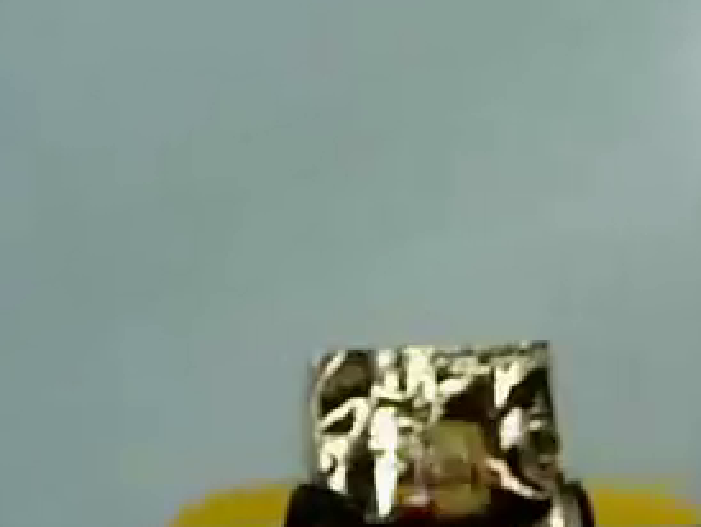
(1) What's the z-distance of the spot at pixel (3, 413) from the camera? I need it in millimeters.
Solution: approximately 147 mm
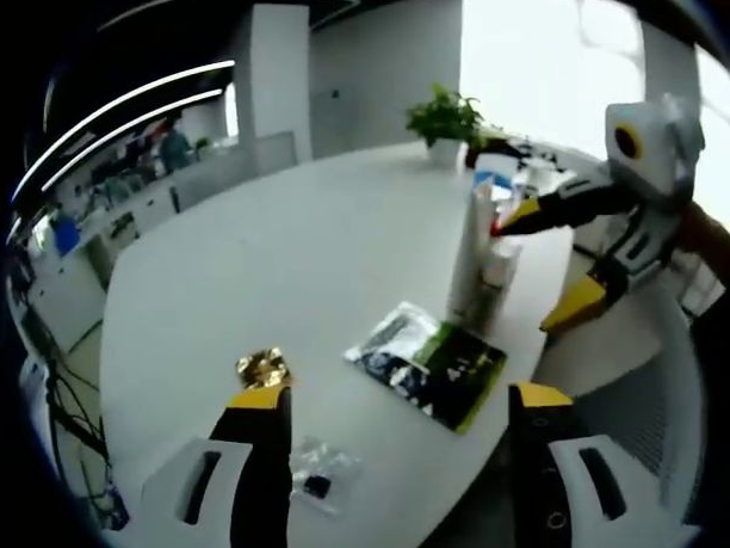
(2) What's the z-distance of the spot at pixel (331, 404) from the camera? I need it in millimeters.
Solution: approximately 238 mm
